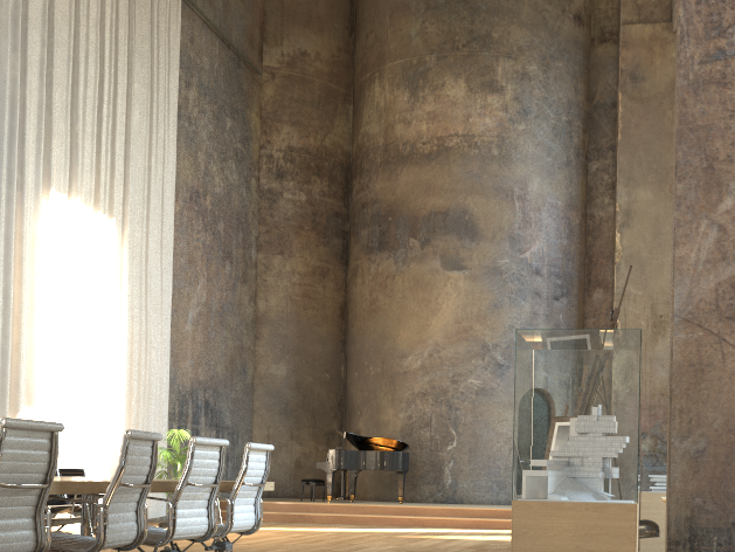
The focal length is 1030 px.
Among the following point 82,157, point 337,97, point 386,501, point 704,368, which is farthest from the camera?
point 337,97

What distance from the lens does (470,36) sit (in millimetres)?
20749

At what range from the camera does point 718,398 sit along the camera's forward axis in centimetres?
547

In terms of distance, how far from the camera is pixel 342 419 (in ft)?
71.6

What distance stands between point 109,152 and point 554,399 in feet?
122

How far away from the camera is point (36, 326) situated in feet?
44.3

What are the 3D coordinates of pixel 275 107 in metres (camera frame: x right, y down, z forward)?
(-1.82, -3.33, 21.97)

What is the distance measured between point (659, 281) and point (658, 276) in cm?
6

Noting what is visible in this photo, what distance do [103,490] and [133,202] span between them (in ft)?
37.1

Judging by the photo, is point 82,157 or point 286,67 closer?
point 82,157

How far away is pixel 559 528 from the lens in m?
4.68

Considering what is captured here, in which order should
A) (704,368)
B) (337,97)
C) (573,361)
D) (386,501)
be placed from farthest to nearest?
(573,361)
(337,97)
(386,501)
(704,368)

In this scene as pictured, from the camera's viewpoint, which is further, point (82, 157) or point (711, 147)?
point (82, 157)

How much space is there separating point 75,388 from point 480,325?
321 inches

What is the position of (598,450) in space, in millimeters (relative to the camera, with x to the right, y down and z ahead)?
(6648, 4949, 28849)

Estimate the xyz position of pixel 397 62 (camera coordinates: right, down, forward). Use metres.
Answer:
(0.64, -4.11, 21.30)

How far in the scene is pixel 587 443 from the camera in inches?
1170

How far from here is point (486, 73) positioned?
2060 centimetres

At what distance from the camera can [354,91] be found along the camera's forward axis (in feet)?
74.9

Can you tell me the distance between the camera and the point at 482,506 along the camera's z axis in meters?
17.5

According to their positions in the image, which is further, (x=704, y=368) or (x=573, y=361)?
(x=573, y=361)

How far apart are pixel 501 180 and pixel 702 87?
47.3ft

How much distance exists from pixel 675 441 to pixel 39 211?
33.6 ft
